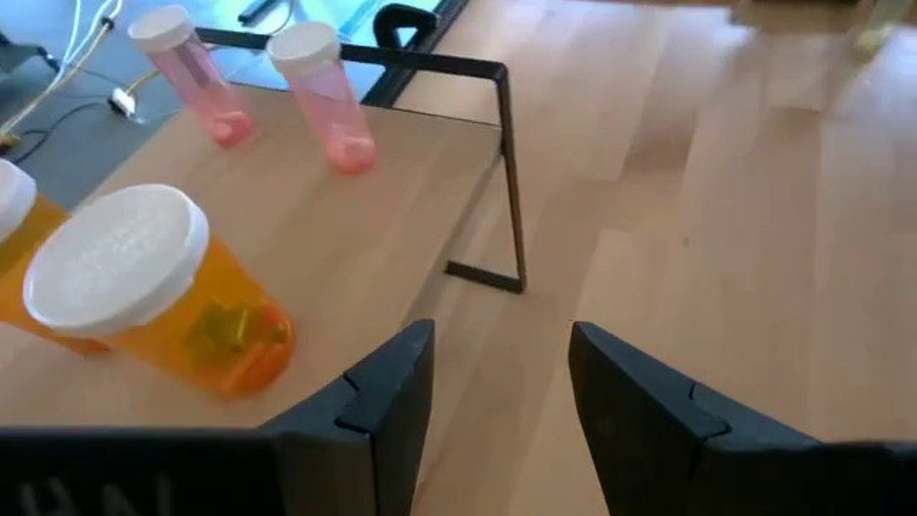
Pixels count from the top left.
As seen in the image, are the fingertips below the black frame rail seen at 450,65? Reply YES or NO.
YES
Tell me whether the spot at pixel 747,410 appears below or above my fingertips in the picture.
below
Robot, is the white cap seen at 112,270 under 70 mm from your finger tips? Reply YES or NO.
NO
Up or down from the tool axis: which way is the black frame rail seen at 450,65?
up
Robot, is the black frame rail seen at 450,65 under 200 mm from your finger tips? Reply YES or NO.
YES
